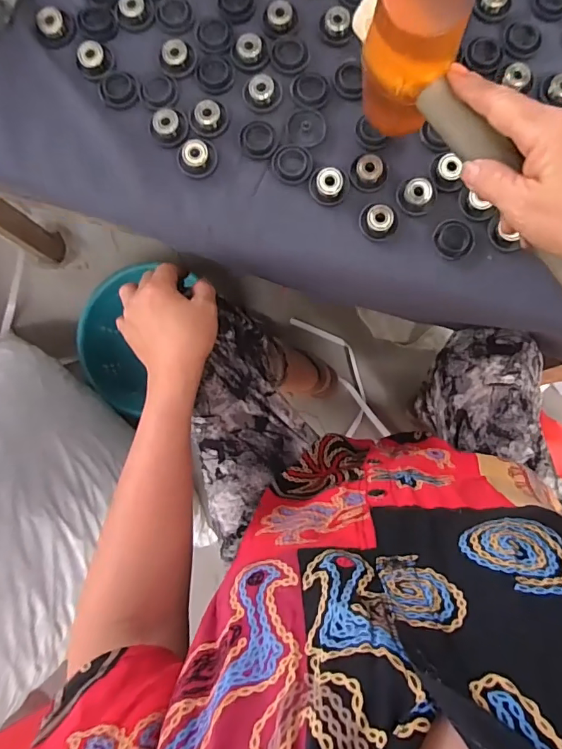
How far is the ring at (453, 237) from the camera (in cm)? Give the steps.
Edge pixels: (433, 239), (474, 239)
Physical span ≈ 3.4 cm
Span in pixels = 474 - 433 = 41 px
Focal length ≈ 460 px
Depth = focal length * physical span / span in pixels = 460 * 3.4 / 41 = 38.1 cm
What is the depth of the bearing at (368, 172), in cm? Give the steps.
Edge pixels: (368, 152), (368, 191)
Physical span ≈ 3.3 cm
Span in pixels = 191 - 152 = 39 px
Depth = focal length * physical span / span in pixels = 460 * 3.3 / 39 = 38.9 cm
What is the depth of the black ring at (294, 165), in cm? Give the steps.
Edge pixels: (272, 165), (312, 165)
Physical span ≈ 3.4 cm
Span in pixels = 312 - 272 = 40 px
Depth = focal length * physical span / span in pixels = 460 * 3.4 / 40 = 39.1 cm
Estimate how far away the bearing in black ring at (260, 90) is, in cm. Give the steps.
Edge pixels: (263, 72), (263, 112)
Physical span ≈ 3.4 cm
Span in pixels = 112 - 72 = 40 px
Depth = focal length * physical span / span in pixels = 460 * 3.4 / 40 = 39.1 cm
